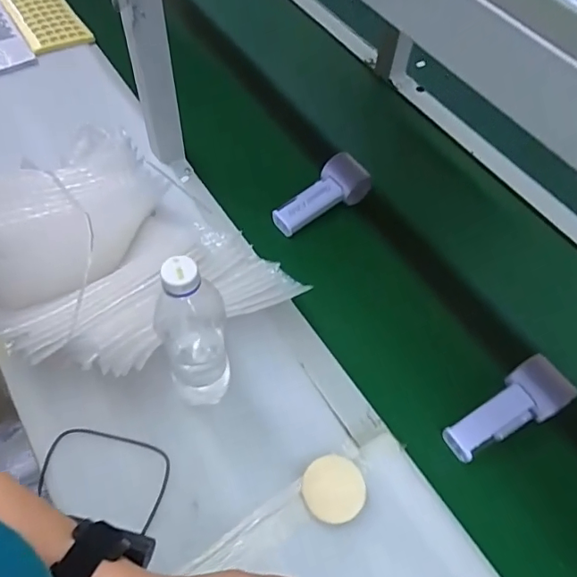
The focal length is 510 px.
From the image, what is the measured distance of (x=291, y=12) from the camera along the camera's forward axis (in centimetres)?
108.7

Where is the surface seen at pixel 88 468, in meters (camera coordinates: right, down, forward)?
(-0.222, 0.200, 0.563)

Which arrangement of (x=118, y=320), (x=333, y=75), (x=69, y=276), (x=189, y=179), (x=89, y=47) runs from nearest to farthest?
(x=118, y=320) → (x=69, y=276) → (x=189, y=179) → (x=89, y=47) → (x=333, y=75)

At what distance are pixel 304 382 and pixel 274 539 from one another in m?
0.168

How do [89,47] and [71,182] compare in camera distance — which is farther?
[89,47]

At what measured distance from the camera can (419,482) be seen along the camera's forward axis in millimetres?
534

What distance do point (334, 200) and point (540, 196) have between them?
341mm

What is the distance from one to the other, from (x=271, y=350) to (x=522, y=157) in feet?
2.359

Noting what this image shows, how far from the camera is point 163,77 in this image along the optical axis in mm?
694

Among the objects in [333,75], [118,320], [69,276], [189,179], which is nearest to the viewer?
[118,320]

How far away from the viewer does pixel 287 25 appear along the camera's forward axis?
43.17 inches

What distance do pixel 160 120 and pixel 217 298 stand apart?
42.4cm

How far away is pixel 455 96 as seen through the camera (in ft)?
3.200

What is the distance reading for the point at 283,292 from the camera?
1.891 feet

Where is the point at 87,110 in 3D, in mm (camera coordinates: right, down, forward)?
(-376, -333, 947)

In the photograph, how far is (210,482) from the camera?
1.768 ft

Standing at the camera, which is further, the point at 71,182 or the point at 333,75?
the point at 333,75

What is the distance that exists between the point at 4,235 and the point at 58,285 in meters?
0.078

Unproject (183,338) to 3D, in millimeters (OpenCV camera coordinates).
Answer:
(-107, 51, 519)

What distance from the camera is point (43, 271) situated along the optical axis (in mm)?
559

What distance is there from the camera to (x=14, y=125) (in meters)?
0.956

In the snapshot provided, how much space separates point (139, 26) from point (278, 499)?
0.560m

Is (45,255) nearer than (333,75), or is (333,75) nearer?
(45,255)
